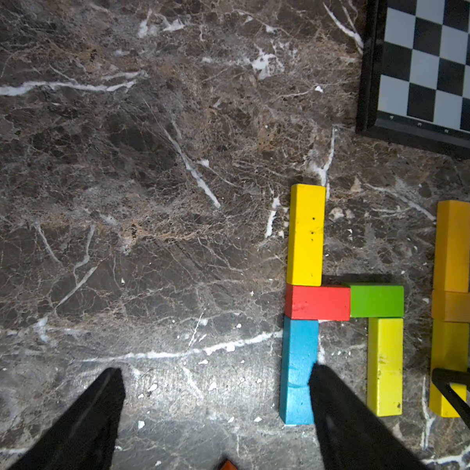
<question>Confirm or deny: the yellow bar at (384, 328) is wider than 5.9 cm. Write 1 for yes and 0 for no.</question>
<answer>0</answer>
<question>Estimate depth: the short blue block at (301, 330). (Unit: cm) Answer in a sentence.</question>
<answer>From the viewpoint of this photo, the short blue block at (301, 330) is 24.5 cm away.</answer>
